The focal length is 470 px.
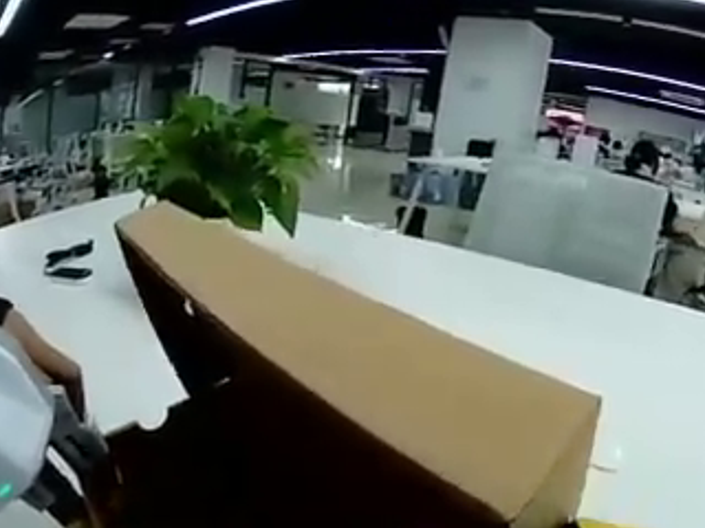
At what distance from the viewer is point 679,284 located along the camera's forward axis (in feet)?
7.375

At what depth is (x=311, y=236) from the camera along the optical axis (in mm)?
1138

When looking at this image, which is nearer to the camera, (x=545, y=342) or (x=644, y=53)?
(x=545, y=342)

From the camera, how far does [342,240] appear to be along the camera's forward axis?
111.4 cm

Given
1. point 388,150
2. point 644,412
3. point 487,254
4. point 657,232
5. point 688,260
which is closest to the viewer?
point 644,412

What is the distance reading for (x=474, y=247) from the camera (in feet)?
3.833

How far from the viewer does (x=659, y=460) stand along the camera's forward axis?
14.59 inches

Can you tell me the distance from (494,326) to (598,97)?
545.5 cm

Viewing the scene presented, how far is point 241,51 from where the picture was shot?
20.683 feet

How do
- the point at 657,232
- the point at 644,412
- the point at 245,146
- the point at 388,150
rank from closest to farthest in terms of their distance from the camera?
the point at 644,412, the point at 245,146, the point at 657,232, the point at 388,150

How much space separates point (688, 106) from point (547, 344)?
5.506 m

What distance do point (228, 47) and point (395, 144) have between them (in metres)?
3.049

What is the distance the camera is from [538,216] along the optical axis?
1.065m

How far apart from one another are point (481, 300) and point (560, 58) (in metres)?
5.511

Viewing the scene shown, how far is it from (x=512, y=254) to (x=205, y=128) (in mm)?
777

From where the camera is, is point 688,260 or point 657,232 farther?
point 688,260

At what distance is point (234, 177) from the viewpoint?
727mm

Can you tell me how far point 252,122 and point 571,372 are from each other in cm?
63.8

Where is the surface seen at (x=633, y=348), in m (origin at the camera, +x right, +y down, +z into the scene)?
(0.431, 0.130, 0.616)

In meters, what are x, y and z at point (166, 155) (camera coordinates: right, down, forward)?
(-0.311, -0.173, 0.694)

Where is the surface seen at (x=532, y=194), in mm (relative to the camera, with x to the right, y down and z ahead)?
(434, -178, 1079)

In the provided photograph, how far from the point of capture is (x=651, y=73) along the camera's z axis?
4.444m

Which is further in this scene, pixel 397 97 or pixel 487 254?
pixel 397 97
